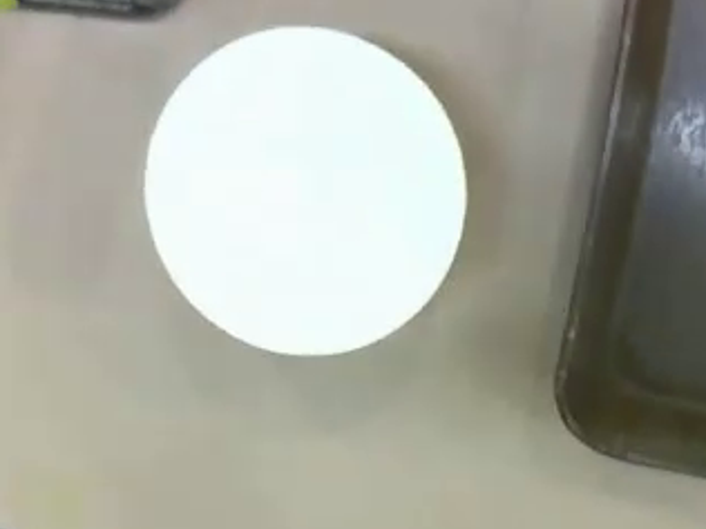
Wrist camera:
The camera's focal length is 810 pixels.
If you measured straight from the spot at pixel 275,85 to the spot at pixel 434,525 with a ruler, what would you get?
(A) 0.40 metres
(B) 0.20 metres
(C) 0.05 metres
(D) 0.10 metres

(B)

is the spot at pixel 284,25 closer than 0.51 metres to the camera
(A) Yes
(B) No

(A)

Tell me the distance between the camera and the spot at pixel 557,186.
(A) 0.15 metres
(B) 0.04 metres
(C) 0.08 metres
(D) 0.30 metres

(D)

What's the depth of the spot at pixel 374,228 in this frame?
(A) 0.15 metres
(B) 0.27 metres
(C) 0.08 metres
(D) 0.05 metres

(B)

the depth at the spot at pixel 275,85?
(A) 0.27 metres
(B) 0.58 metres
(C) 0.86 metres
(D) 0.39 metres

(A)

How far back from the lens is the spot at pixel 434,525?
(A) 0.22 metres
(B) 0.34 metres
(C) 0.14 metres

(B)

